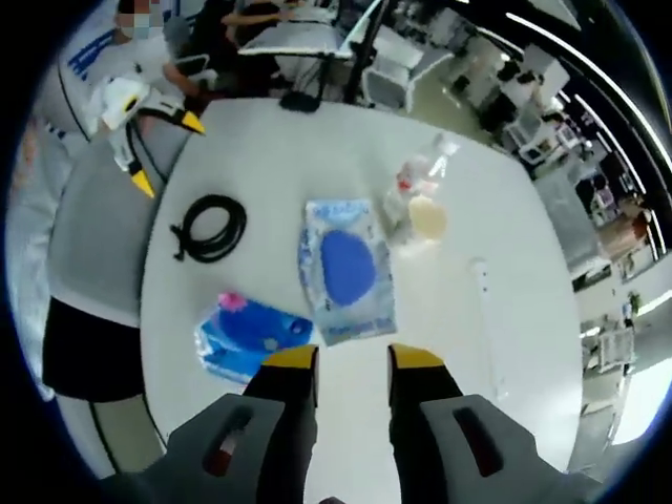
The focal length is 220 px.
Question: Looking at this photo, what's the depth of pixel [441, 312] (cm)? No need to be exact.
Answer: ~33 centimeters

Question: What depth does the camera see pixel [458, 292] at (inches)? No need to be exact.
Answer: ~14 inches

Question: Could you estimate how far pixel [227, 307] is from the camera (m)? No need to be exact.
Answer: ~0.25 meters

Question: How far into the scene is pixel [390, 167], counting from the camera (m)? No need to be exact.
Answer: ~0.44 meters

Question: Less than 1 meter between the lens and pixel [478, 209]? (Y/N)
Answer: Y

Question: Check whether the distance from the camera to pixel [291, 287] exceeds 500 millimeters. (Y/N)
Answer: N

